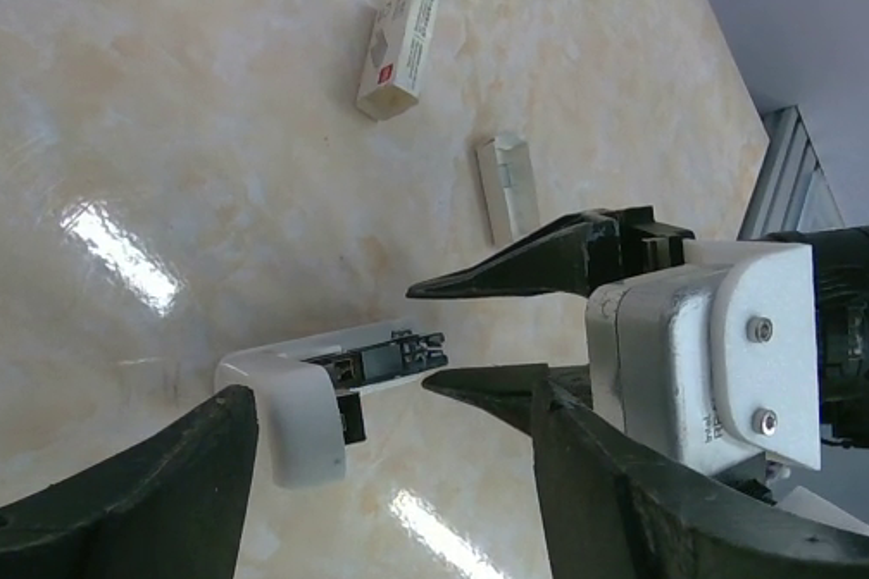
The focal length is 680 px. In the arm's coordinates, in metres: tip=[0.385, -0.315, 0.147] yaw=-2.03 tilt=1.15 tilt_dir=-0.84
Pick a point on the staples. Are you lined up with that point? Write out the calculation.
Staples: pixel (399, 54)
Where the gripper would land if lowered straight down: (335, 402)
Gap right in the image ≈ 0.078 m
Gap up in the image ≈ 0.150 m
Image right, in the arm's axes = (cos(yaw), sin(yaw)) = (cos(-2.03), sin(-2.03)) = (-0.443, -0.896)
Image up, in the arm's axes = (-sin(yaw), cos(yaw)) = (0.896, -0.443)
Move = gap right * image right + gap up * image up = 0.078 * (-0.443, -0.896) + 0.150 * (0.896, -0.443) = (0.100, -0.136) m
New position = tip + move = (0.385, -0.315) + (0.100, -0.136) = (0.485, -0.451) m
Length of the move = sqrt(0.100^2 + (-0.136)^2) = 0.169 m
Lined up (within 0.02 m)? 0.169 >= 0.02, so no
